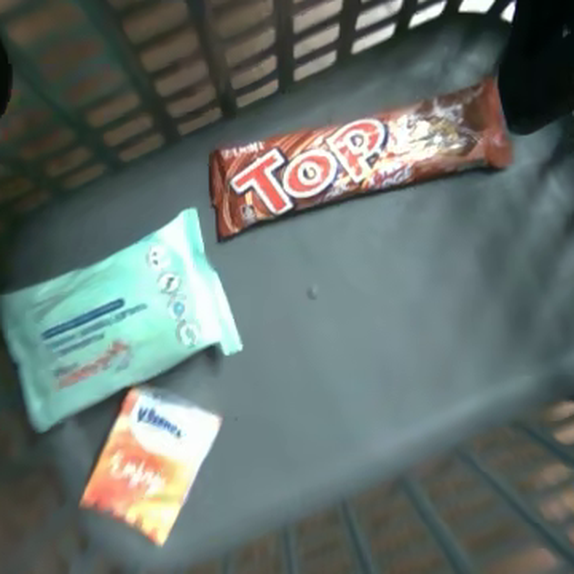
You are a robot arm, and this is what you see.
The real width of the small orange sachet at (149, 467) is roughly 0.054 m.
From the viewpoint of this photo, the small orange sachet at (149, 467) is 0.281 m away.
